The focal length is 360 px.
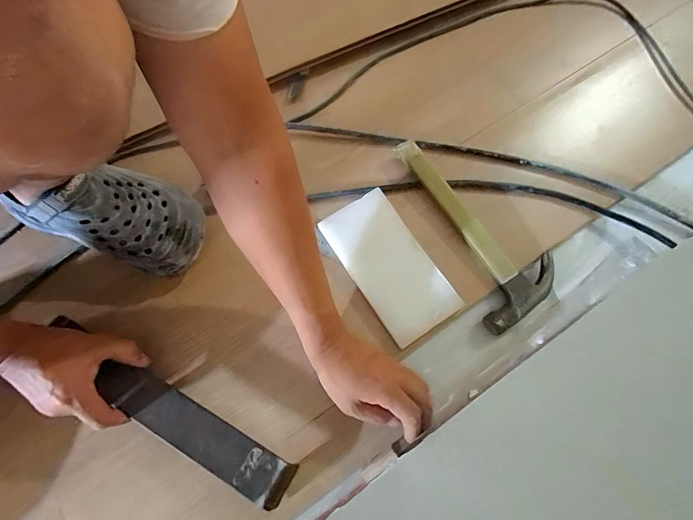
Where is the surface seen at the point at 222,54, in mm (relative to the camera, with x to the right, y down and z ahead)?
(-88, -145, 253)

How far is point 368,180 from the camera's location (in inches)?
21.30

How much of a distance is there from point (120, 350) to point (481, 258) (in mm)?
459

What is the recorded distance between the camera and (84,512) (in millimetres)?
406

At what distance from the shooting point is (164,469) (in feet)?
1.392

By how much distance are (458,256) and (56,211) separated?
502 millimetres

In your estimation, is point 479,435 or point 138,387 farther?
point 479,435

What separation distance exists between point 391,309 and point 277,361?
16.3 cm

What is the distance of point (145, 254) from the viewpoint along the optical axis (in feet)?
1.438

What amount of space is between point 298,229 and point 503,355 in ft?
1.021

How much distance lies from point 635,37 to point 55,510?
104.4 centimetres

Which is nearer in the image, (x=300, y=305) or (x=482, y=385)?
(x=300, y=305)

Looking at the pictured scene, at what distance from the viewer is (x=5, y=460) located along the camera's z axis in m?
0.413

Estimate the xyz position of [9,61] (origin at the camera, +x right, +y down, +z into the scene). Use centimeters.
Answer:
(-11.9, -7.0, 12.6)

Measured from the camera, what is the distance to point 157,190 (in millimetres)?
468

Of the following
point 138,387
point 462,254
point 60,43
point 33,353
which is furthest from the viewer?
point 462,254

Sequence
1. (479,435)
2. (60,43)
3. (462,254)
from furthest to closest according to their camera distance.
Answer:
(479,435) → (462,254) → (60,43)

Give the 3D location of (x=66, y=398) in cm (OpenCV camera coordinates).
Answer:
(-28.0, 13.8, 35.8)

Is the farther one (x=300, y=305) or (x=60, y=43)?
(x=300, y=305)

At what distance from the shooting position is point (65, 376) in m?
0.365

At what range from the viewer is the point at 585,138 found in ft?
1.776

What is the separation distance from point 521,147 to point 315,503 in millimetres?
544

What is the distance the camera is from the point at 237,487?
0.378 meters
